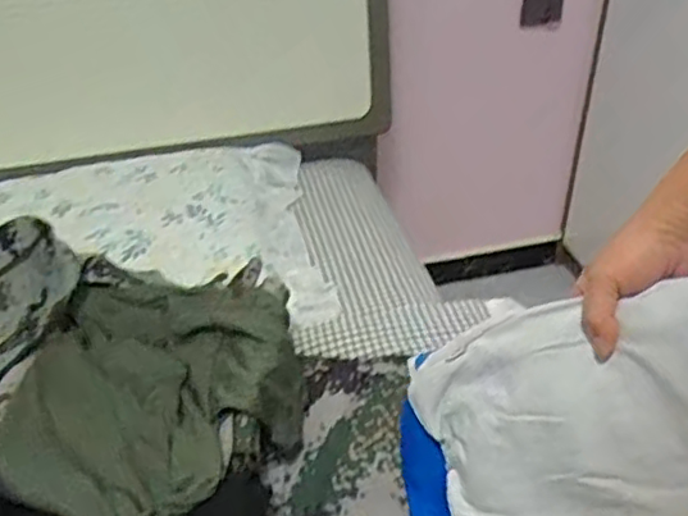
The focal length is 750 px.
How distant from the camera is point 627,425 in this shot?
0.53m

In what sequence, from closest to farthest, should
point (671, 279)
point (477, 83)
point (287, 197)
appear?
point (671, 279)
point (287, 197)
point (477, 83)

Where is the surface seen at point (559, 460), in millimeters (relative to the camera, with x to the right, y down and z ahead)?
(161, 151, 555)

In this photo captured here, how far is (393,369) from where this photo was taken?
2.779 ft

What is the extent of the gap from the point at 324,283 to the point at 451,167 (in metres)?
0.61

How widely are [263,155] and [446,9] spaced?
45.9 cm

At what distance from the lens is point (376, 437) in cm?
78.9

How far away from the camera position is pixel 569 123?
1693mm

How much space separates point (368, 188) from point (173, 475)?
76.8 centimetres

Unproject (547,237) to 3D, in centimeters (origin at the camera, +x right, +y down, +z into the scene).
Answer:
(49.8, -5.0, 182.4)

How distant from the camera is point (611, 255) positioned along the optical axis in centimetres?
53.1

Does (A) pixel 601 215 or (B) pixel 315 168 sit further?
(A) pixel 601 215

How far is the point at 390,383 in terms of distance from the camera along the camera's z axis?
836 mm

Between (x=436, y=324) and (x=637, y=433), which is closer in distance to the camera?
(x=637, y=433)

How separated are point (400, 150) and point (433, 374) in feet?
2.92

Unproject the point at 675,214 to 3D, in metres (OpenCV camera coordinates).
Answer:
(0.228, -0.030, 0.512)

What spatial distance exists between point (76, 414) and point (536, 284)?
4.342 ft

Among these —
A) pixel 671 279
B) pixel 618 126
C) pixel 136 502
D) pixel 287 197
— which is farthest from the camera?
pixel 618 126

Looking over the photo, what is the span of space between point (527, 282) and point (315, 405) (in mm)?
1114

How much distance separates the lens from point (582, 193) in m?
1.81

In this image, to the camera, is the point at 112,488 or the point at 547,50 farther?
the point at 547,50

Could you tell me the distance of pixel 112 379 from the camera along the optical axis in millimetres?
807

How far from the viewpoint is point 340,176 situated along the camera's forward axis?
1321mm
